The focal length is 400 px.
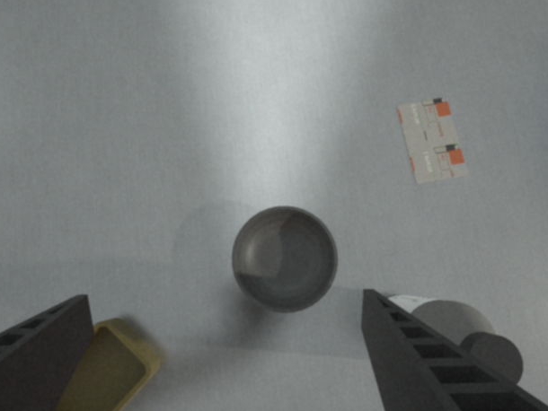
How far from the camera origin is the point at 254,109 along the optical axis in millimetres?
409

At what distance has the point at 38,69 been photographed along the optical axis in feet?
1.348

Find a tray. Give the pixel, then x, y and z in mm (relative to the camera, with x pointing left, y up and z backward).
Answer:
(101, 384), at (155, -161, -354)

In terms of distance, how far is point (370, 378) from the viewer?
14.33 inches

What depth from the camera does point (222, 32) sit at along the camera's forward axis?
0.424 meters

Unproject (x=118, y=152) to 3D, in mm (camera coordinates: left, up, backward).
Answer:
(157, 54, -397)

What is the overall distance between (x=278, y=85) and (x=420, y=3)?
0.186 metres

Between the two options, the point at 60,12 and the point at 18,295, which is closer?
the point at 18,295

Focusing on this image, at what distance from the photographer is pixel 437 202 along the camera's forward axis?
396 mm

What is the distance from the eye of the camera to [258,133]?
40.4 centimetres

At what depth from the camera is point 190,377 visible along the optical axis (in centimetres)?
36.0

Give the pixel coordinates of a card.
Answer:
[431,140]

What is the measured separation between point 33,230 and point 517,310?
0.471m

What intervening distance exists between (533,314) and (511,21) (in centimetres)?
31.1

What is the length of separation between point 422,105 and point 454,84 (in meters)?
0.043

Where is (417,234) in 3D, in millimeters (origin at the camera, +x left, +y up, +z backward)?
(-141, -29, -390)

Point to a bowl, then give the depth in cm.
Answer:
(285,259), 37.8 cm

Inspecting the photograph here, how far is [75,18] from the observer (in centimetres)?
42.3

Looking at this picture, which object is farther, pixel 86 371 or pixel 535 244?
pixel 535 244

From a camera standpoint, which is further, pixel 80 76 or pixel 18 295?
pixel 80 76
